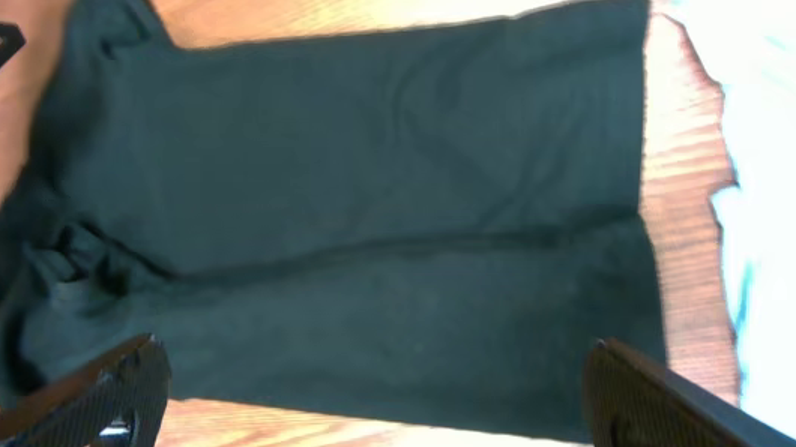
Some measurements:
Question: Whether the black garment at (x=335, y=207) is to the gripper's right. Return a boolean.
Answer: False

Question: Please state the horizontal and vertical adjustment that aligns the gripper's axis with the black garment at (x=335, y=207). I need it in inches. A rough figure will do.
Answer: Left by 1in, down by 4in.

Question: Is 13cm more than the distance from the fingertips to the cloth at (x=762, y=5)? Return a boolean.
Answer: False

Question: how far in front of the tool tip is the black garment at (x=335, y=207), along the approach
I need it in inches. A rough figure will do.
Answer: 11in.

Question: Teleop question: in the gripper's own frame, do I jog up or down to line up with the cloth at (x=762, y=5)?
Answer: Up.

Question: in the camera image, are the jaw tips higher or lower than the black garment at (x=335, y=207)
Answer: Lower.

